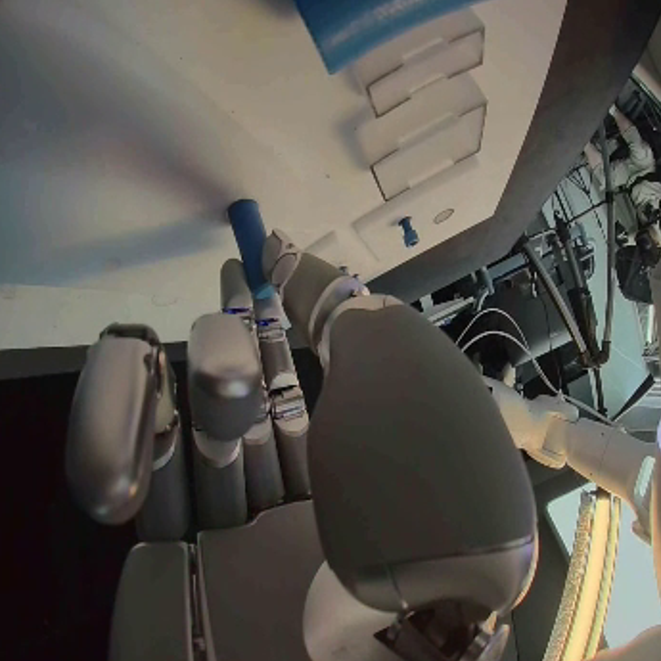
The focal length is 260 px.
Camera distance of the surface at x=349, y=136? Somewhere near 12 cm.
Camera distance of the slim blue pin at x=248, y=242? Somewhere near 12 cm.
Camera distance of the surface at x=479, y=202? Somewhere near 25 cm.
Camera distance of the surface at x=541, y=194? Somewhere near 29 cm.
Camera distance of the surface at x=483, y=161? Somewhere near 18 cm.
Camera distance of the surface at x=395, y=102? Somewhere near 10 cm.
